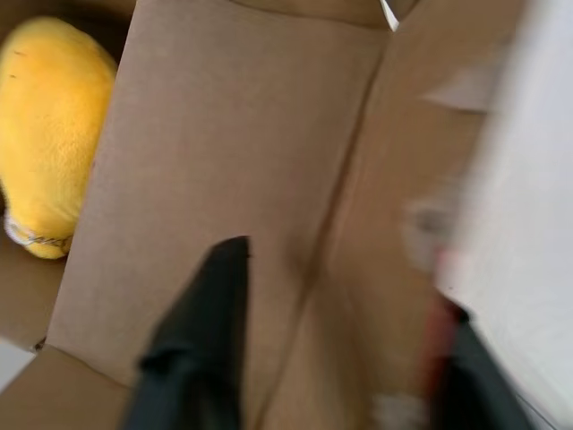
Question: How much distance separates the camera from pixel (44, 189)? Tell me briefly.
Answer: From where the picture was taken, pixel (44, 189) is about 16.4 cm away.

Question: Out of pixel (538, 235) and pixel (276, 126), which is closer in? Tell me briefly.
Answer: Comparing how far pixel (538, 235) and pixel (276, 126) are from the camera, the nearer is pixel (276, 126).

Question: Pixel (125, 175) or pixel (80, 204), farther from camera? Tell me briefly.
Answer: Of pixel (125, 175) and pixel (80, 204), the more remote from the camera is pixel (80, 204).

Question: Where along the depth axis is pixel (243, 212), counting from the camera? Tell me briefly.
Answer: Pixel (243, 212) is at a depth of 12.5 cm.

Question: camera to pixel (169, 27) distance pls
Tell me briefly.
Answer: The depth of pixel (169, 27) is 12.6 cm.

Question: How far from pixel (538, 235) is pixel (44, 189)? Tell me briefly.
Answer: Pixel (538, 235) lies at a distance from pixel (44, 189) of about 24.1 cm.

